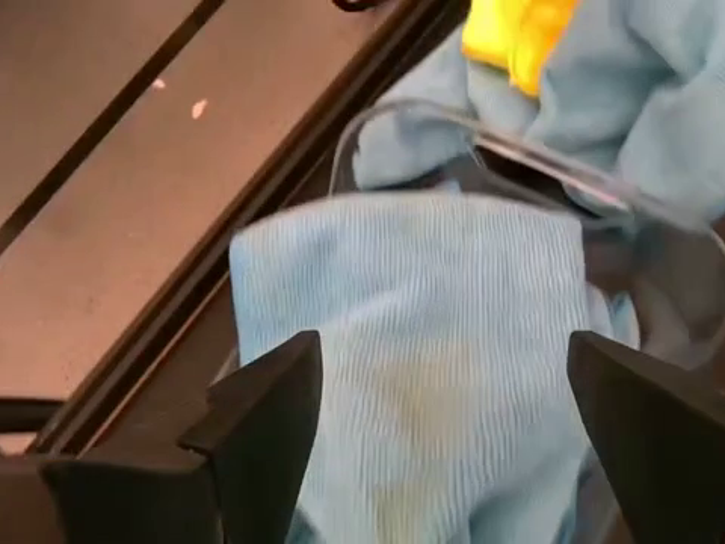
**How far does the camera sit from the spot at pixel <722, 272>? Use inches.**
10.2 in.

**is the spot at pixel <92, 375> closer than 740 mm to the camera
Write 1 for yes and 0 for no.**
1

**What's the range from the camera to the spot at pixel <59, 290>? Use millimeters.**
1401 mm.

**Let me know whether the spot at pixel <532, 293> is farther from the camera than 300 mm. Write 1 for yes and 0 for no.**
0

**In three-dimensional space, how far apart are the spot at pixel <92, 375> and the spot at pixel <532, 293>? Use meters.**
0.270 m.

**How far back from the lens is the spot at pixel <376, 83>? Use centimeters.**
33.0 cm.

